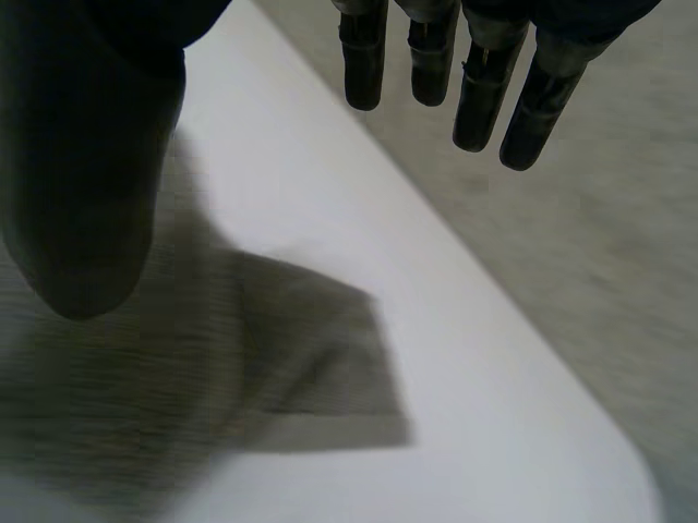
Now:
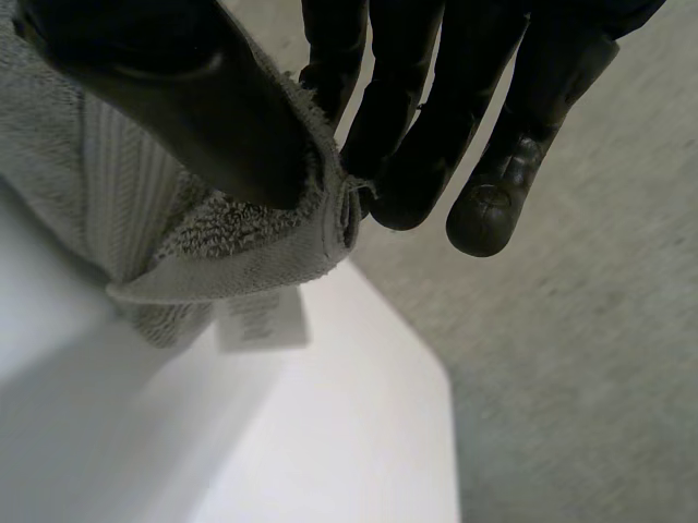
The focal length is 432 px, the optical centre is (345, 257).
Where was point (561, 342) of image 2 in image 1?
out of view
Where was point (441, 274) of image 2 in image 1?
[649, 348]
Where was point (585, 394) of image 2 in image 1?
out of view
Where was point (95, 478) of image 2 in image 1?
out of view
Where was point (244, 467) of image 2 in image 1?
out of view
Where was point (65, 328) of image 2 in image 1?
[264, 460]
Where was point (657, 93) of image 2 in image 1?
out of view
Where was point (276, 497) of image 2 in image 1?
out of view
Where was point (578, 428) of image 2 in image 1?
out of view
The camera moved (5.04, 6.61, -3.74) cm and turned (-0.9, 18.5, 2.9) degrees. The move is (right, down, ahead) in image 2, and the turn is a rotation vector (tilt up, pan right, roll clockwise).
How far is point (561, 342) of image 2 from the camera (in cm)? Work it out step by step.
In image 1: out of view, so can't triangulate
Depth by eye ~ 67.3 cm
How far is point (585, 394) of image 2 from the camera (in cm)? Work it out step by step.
In image 1: out of view, so can't triangulate
Depth by eye ~ 68.7 cm
